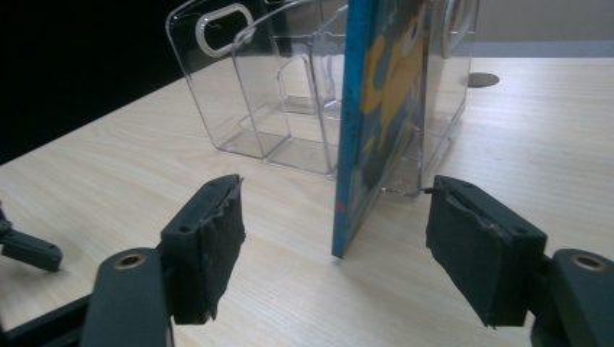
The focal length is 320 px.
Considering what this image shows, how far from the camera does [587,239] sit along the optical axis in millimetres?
192

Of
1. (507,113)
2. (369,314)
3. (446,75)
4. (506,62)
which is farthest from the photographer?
(506,62)

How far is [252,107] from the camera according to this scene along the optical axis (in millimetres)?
293

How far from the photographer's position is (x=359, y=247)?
0.22 meters

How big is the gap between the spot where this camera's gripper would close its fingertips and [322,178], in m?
0.18

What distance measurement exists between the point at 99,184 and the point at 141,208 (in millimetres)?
95

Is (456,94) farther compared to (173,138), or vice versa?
(173,138)

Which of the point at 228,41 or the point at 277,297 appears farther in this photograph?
the point at 228,41

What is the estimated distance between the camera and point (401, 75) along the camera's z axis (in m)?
0.18

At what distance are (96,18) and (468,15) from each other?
116.4 centimetres

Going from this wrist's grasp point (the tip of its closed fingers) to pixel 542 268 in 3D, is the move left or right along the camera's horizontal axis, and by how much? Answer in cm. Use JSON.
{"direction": "right", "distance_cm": 4.3}

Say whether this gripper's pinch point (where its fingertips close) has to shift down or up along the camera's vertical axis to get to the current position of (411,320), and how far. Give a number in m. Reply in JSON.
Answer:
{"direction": "down", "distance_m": 0.075}

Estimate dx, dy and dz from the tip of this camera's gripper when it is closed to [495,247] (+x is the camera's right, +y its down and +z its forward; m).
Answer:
(0.032, 0.010, -0.044)

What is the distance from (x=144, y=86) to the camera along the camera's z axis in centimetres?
115.7

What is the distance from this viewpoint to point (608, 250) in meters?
0.18

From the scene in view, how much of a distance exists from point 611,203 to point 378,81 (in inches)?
7.58

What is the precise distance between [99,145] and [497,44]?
1.46 metres

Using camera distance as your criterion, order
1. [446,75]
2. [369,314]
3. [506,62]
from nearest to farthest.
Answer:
1. [369,314]
2. [446,75]
3. [506,62]

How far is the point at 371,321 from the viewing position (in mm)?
177

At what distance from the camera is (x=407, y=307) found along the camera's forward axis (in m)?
0.18

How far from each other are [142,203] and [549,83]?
45.8cm

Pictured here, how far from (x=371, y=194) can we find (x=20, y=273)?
29.6cm

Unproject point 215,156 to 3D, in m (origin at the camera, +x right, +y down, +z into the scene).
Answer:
(-0.104, -0.019, 0.357)

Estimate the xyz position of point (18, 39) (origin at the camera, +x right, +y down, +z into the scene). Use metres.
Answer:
(-0.787, -0.365, 0.856)

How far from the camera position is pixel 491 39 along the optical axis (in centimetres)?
126.4

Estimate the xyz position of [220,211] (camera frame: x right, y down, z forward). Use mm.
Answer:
(-21, 10, 79)

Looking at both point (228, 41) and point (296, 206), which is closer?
point (296, 206)
